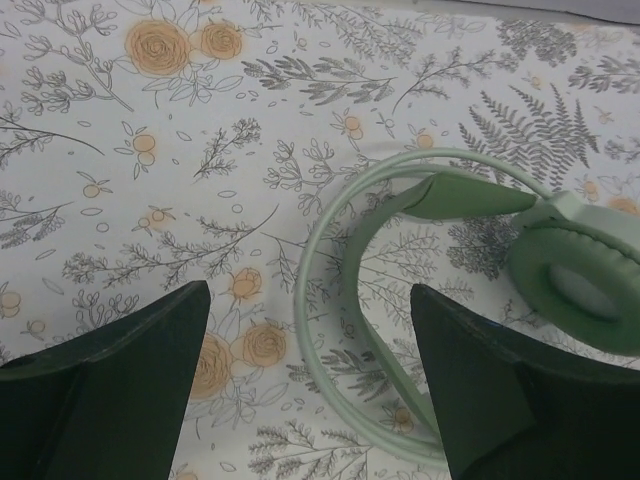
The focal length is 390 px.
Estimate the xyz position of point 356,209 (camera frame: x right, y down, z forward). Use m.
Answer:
(0.031, -0.023, 0.271)

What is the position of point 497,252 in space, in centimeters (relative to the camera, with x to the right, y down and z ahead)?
(14.0, 0.7, 29.5)

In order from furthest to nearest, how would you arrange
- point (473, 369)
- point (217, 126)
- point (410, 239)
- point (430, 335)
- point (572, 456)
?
point (410, 239)
point (217, 126)
point (430, 335)
point (473, 369)
point (572, 456)

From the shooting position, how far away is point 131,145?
0.787 ft

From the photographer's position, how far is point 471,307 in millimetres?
283

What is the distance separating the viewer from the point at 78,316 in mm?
221

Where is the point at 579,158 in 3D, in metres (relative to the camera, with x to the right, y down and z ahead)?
(0.225, -0.072, 0.327)

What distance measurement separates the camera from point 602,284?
21.2 centimetres

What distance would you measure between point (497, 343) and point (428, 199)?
16.8cm

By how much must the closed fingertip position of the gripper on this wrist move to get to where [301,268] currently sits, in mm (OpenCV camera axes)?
(-5, -2, 102)

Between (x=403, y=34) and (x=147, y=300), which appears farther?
(x=403, y=34)

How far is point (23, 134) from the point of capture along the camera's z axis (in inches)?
8.90

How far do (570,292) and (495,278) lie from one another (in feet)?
0.162

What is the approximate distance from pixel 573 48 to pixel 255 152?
0.302m

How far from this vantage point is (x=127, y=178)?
23.7cm

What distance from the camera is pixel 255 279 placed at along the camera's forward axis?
24.8 cm

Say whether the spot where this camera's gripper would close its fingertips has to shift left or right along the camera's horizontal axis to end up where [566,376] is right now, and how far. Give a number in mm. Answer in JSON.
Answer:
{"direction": "right", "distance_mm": 42}

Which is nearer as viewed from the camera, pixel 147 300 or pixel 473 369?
pixel 473 369

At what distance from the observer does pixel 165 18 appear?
0.256 metres

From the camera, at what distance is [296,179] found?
0.263 meters

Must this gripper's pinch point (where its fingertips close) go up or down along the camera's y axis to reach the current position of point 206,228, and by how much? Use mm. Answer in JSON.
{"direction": "up", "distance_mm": 27}

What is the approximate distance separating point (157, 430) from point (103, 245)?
158mm

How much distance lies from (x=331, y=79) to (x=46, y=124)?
18.4 cm

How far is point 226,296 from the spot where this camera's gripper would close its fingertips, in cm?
10.7

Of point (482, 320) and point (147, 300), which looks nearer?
point (482, 320)

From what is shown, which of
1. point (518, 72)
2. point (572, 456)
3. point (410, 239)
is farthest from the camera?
point (518, 72)

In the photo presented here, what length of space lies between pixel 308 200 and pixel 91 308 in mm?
146
